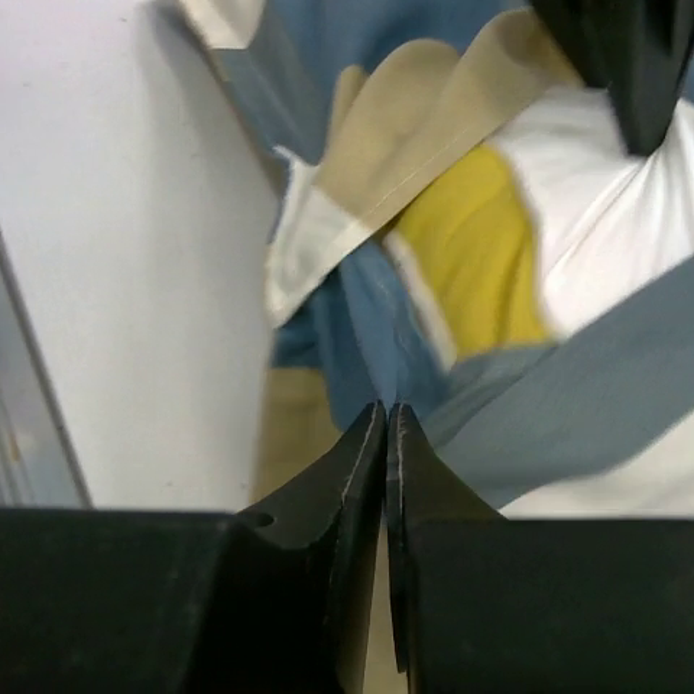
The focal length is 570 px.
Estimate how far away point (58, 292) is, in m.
0.34
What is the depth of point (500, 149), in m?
0.22
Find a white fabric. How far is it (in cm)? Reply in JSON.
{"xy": [618, 217], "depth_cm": 21.2}
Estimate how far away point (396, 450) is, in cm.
10.8
